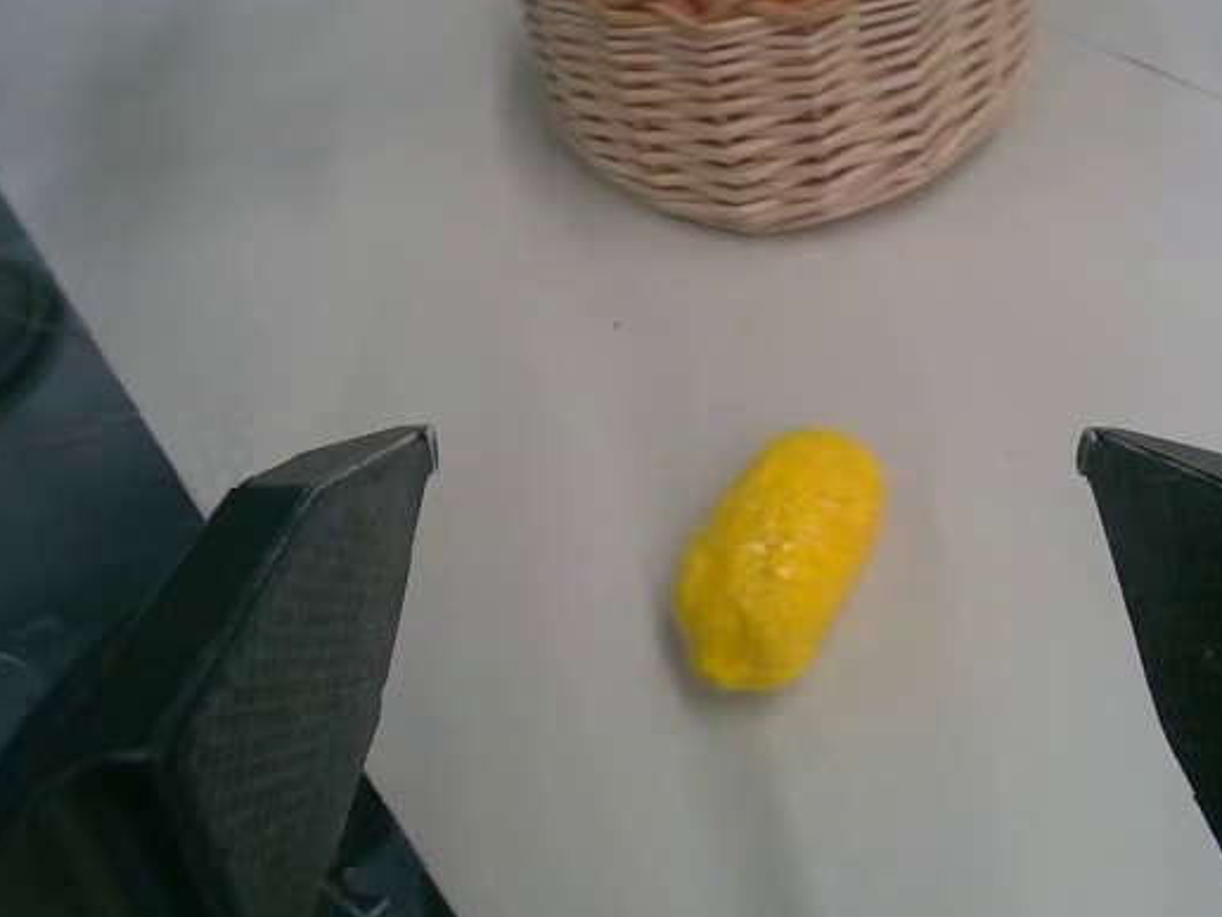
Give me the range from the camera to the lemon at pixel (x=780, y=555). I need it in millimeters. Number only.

231

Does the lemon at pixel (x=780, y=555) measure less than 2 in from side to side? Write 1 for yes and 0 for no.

1

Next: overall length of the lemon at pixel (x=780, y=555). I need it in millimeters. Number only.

75

